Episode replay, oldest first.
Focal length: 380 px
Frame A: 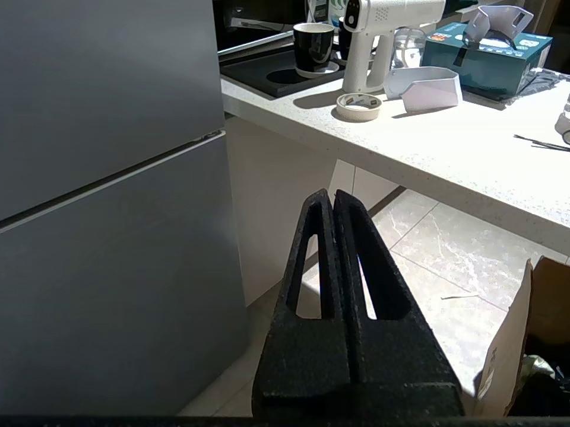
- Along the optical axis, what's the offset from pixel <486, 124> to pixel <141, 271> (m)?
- 0.097 m.
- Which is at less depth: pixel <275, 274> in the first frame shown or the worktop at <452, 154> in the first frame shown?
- The worktop at <452, 154> in the first frame shown.
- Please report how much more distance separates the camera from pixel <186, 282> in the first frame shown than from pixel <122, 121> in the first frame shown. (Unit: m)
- 0.247 m.
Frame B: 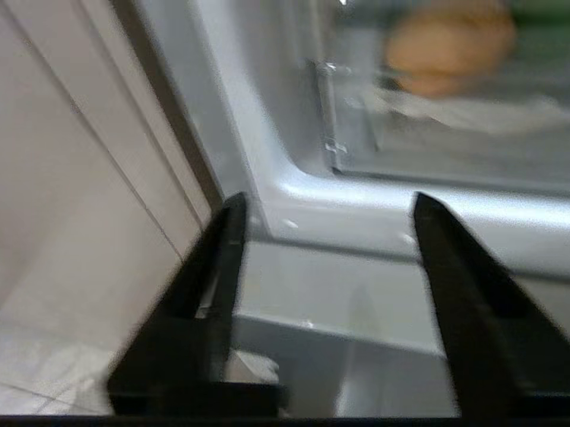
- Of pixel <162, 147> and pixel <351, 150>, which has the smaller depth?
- Pixel <351, 150>.
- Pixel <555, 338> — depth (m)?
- 0.068 m.
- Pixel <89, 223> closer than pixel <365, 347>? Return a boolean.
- False
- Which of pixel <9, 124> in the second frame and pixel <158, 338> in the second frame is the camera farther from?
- Pixel <9, 124> in the second frame.
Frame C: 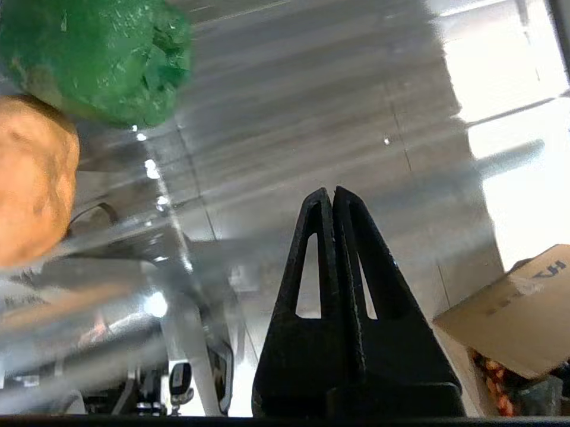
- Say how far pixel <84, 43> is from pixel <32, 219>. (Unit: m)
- 0.091 m.
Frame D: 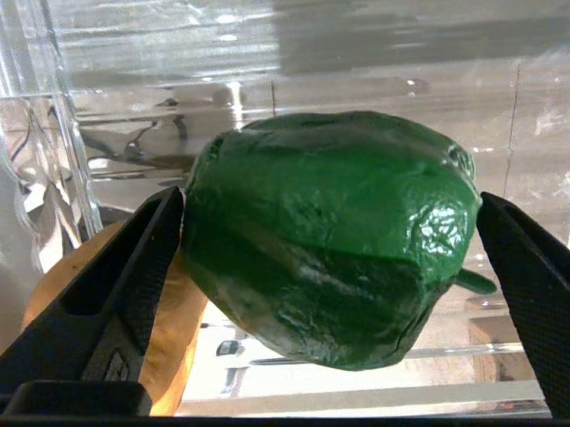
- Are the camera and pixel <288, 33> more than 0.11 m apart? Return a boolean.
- True
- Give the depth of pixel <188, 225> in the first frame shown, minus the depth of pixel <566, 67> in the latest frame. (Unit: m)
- 0.582 m.
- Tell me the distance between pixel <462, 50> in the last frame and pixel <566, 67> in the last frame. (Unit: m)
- 0.053 m.
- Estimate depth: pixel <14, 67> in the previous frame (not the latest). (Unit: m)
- 0.187 m.
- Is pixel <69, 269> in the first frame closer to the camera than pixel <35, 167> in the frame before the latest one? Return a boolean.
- False
